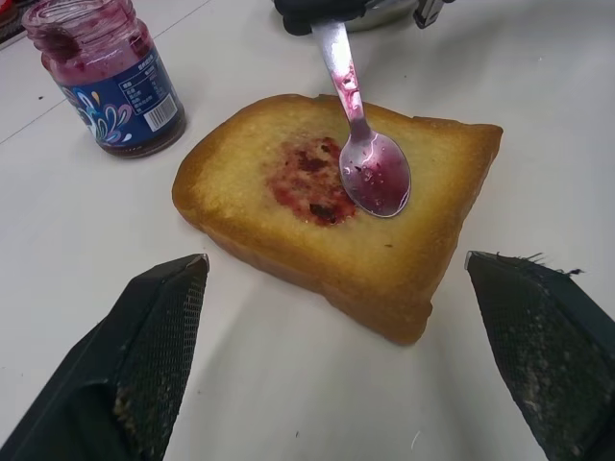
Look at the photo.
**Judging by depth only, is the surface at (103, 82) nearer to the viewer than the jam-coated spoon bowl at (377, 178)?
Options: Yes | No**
No

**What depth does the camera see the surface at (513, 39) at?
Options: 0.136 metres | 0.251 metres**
0.251 metres

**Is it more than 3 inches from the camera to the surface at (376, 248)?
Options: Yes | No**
Yes

